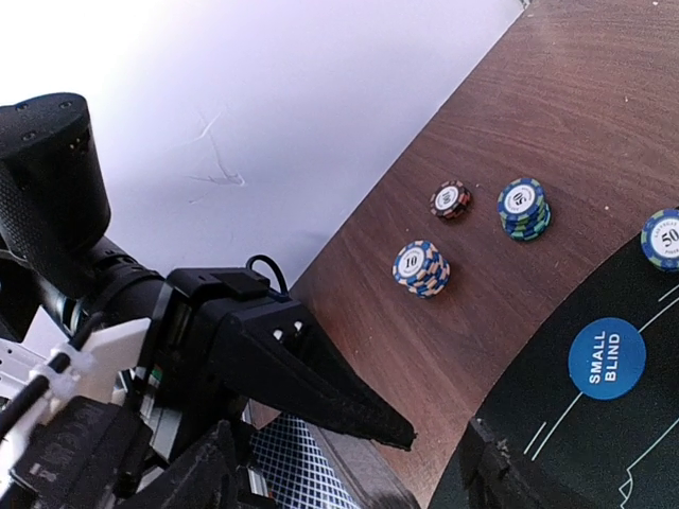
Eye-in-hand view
Measure the point at (453, 402) to the point at (493, 439), straight line. Give it in metres. -> 0.17 m.
Does the camera see the point at (493, 439) at a greater distance than the point at (179, 452)? -> No.
Tell me which of the point at (453, 402) and the point at (243, 461) is more distant from the lens. -> The point at (453, 402).
